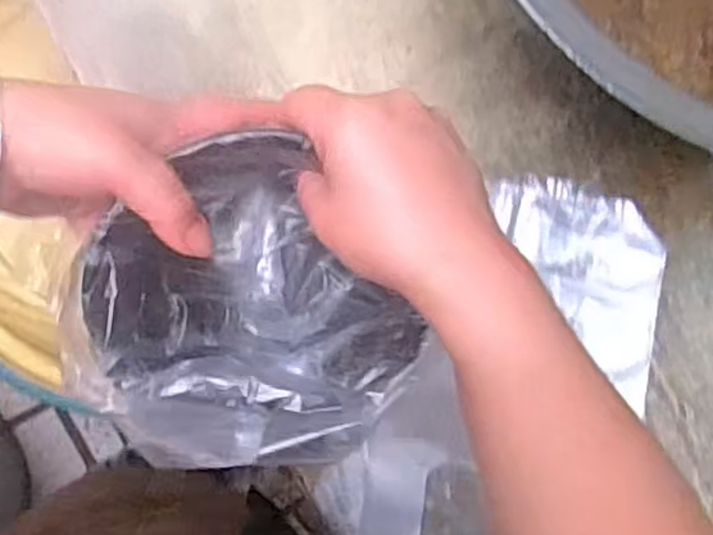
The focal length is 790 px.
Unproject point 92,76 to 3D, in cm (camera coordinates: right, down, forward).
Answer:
(-16.8, -12.2, 50.8)

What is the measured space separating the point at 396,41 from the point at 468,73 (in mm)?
54

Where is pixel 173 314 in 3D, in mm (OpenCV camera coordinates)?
(-85, 22, 370)

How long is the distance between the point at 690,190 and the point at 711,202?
18 mm

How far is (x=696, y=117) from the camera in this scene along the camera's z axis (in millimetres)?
389

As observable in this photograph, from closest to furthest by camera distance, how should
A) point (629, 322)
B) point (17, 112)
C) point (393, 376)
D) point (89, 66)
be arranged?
point (17, 112) < point (393, 376) < point (89, 66) < point (629, 322)

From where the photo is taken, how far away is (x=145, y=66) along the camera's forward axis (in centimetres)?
51.5

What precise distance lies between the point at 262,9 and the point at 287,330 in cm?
23.6

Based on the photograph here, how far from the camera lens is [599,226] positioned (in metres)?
0.557

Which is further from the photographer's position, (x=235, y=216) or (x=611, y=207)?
(x=611, y=207)

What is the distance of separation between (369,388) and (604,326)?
269 mm

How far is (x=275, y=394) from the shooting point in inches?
13.57

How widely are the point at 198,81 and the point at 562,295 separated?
0.939 feet

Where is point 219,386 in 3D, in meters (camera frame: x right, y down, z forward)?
(-0.059, 0.052, 0.344)

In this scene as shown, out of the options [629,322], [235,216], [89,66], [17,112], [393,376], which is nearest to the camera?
[17,112]

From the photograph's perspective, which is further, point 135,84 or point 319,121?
point 135,84

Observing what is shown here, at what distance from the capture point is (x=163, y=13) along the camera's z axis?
1.697 feet

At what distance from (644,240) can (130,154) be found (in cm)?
37.3

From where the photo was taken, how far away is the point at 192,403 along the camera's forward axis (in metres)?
0.348

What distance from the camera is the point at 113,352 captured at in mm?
354

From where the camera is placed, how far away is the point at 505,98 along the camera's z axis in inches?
21.66

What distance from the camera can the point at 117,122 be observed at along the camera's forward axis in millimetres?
337

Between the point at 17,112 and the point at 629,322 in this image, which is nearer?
the point at 17,112
